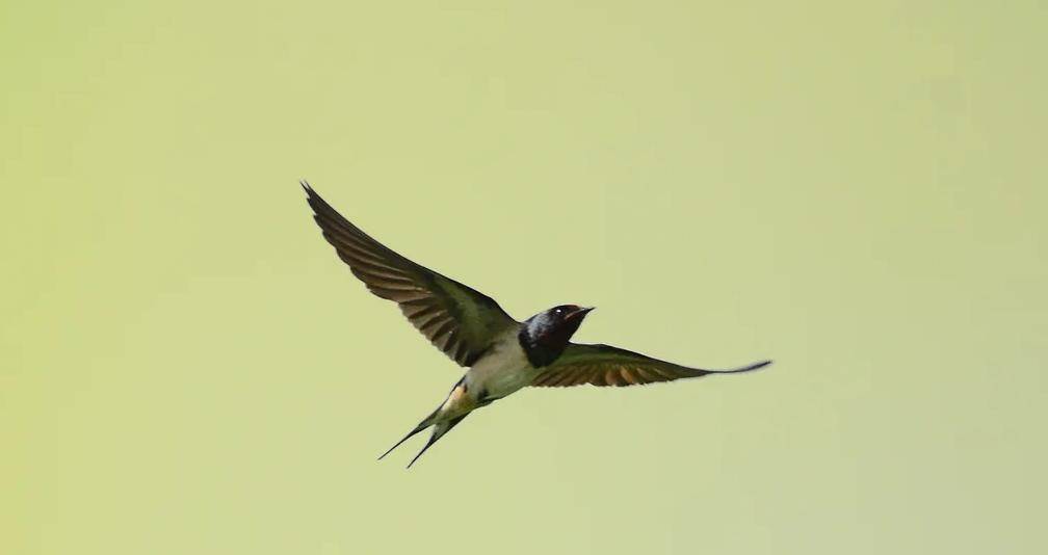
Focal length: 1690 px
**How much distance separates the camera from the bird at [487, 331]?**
roughly 41.1 inches

